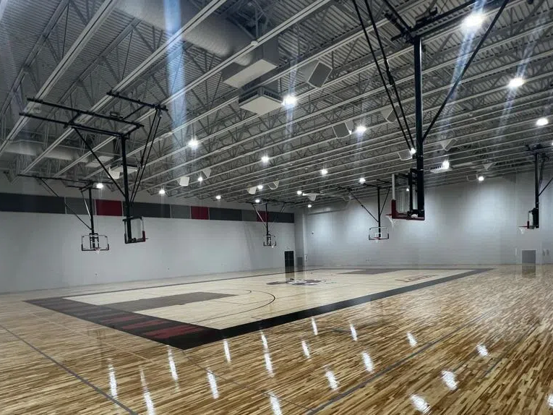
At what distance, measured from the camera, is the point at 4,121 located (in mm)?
11126

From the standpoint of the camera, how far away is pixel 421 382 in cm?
391

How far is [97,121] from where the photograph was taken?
38.3 feet

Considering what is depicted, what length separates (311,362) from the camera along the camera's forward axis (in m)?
4.72

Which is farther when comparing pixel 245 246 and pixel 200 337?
pixel 245 246

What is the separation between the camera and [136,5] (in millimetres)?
5470

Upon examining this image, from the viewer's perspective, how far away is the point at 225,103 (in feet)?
31.7

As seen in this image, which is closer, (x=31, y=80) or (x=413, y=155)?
(x=413, y=155)

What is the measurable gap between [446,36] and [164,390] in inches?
348

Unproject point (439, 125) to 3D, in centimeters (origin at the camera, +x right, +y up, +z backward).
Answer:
(591, 297, -1249)

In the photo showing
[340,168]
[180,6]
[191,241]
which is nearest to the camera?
[180,6]

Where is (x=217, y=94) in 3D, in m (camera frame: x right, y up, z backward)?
(-1.76, 3.36, -10.40)

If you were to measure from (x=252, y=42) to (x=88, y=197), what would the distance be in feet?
58.1

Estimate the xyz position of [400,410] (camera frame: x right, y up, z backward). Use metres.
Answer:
(1.17, -1.92, -3.28)

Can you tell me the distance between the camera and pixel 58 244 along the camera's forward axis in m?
19.3

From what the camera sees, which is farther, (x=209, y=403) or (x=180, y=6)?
(x=180, y=6)

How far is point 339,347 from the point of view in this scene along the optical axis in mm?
5376

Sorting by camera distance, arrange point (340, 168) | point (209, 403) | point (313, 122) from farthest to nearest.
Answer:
point (340, 168)
point (313, 122)
point (209, 403)

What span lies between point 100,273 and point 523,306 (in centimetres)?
2019

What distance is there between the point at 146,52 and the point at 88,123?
4.76m

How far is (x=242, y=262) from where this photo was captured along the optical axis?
2737 centimetres

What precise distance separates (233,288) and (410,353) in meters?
10.6

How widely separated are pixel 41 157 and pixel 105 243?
28.8ft
